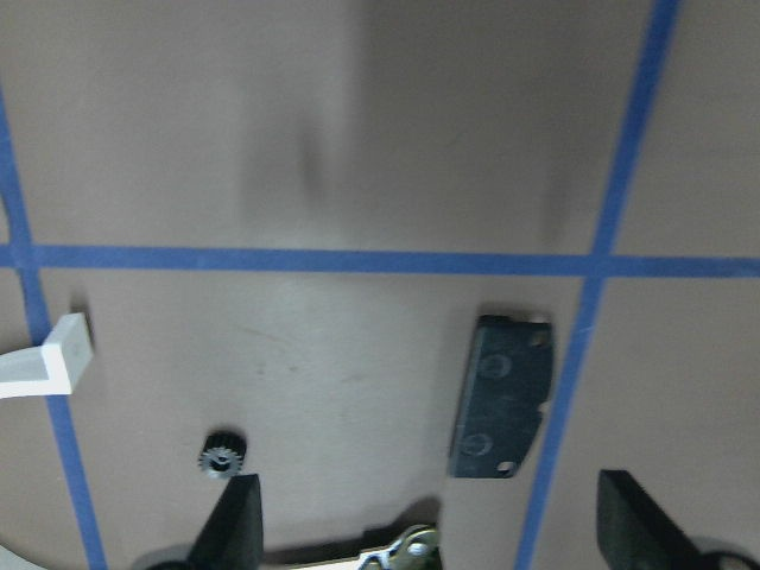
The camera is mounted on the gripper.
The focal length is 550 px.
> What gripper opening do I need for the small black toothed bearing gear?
0.8in
